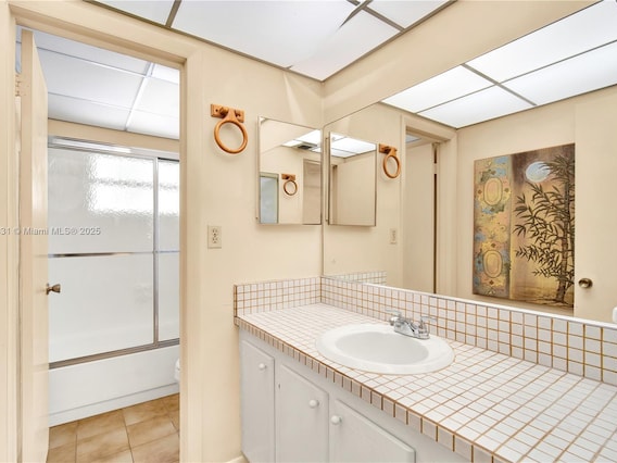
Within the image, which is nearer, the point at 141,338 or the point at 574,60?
the point at 574,60

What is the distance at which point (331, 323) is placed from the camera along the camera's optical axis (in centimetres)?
145

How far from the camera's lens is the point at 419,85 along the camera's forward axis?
4.58ft

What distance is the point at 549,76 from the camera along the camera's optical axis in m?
1.04

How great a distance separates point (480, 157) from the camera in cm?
122

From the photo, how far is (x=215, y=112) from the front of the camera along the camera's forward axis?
59.5 inches

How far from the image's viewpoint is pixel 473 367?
3.22 feet

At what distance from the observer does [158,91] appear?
6.73 ft

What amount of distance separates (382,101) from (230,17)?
0.79 m

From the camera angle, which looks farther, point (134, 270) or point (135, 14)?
point (134, 270)

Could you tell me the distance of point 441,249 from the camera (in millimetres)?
1372

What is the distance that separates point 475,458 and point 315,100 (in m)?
1.81

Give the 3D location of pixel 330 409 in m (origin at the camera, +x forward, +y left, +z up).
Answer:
(1.03, -0.07, -0.59)

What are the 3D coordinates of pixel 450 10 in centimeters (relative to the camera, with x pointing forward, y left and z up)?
(129, -59, 92)

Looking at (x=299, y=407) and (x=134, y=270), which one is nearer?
(x=299, y=407)

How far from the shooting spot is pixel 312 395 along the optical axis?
1.11 meters

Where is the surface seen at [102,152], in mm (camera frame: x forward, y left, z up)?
(2674, 1770, 677)

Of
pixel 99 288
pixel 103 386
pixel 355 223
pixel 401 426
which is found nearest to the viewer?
pixel 401 426

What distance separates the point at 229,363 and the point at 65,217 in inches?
80.1

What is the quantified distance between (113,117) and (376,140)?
6.94ft

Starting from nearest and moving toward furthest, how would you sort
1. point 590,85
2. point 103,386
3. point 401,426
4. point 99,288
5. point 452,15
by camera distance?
point 401,426 < point 590,85 < point 452,15 < point 103,386 < point 99,288

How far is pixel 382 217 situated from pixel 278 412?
3.39 feet

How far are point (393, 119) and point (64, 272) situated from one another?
280cm
